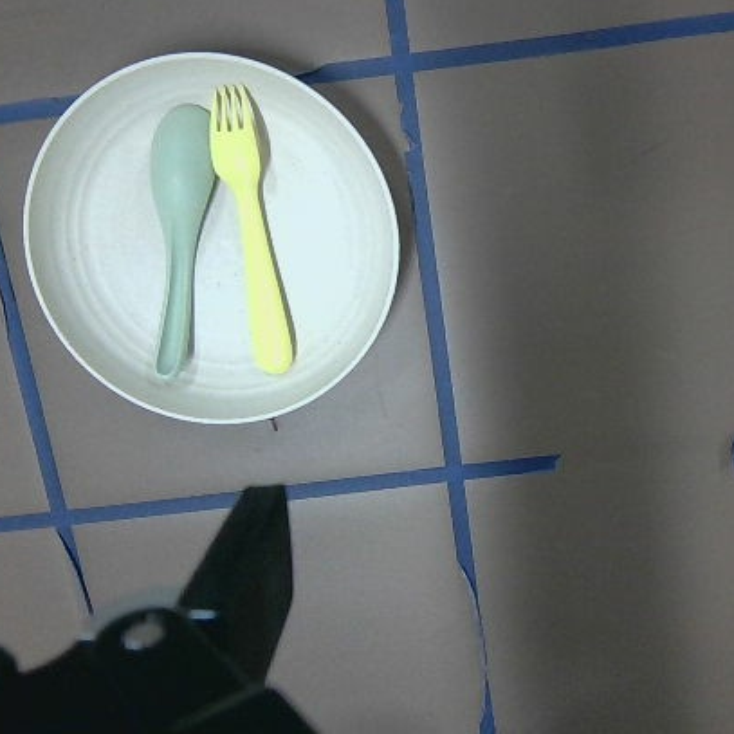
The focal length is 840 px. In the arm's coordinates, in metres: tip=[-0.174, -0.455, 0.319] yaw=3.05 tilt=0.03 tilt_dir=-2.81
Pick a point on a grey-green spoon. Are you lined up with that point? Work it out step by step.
Grey-green spoon: at (175, 240)
Spot straight below the gripper: (499, 257)
Offset right in the picture ≈ -0.178 m
Offset up in the picture ≈ 0.013 m
Picture right, in the arm's axes = (cos(yaw), sin(yaw)) = (cos(3.05), sin(3.05)) = (-0.996, 0.091)
Picture up, in the arm's axes = (-sin(yaw), cos(yaw)) = (-0.091, -0.996)
Move = offset right × picture right + offset up × picture up = -0.178 × (-0.996, 0.091) + 0.013 × (-0.091, -0.996) = (0.176, -0.029) m
Goal = tip + move = (-0.174, -0.455) + (0.176, -0.029) = (0.002, -0.484) m
Distance to move = √(0.176² + (-0.029)²) = 0.178 m
Lined up (within 0.02 m)? 0.178 ≥ 0.02, so no
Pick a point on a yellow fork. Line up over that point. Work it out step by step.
Yellow fork: at (249, 255)
Spot straight below the gripper: (499, 257)
Offset right in the picture ≈ -0.137 m
Offset up in the picture ≈ 0.004 m
Picture right, in the arm's axes = (cos(yaw), sin(yaw)) = (cos(3.05), sin(3.05)) = (-0.996, 0.091)
Picture up, in the arm's axes = (-sin(yaw), cos(yaw)) = (-0.091, -0.996)
Move = offset right × picture right + offset up × picture up = -0.137 × (-0.996, 0.091) + 0.004 × (-0.091, -0.996) = (0.136, -0.016) m
Goal = tip + move = (-0.174, -0.455) + (0.136, -0.016) = (-0.038, -0.471) m
Distance to move = √(0.136² + (-0.016)²) = 0.137 m
Lined up already (within 0.02 m)? 0.137 ≥ 0.02, so no
